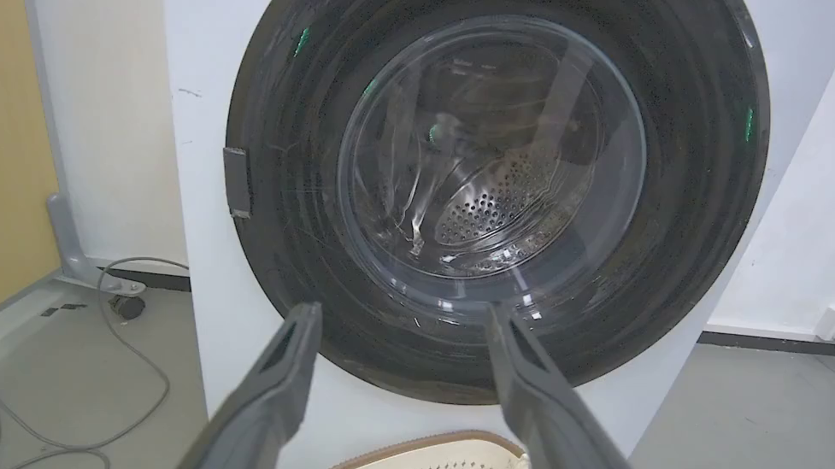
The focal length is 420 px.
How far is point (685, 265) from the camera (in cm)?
42.6
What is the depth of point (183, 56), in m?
0.362
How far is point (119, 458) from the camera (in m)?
0.648
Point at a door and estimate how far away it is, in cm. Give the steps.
Location: (278, 206)
Edges: (250, 199), (755, 199)
Apparent size = 755 − 250 = 505 px
True size ≈ 47.7 cm
Depth = focal length × true size / apparent size = 420 × 47.7 / 505 = 39.7 cm
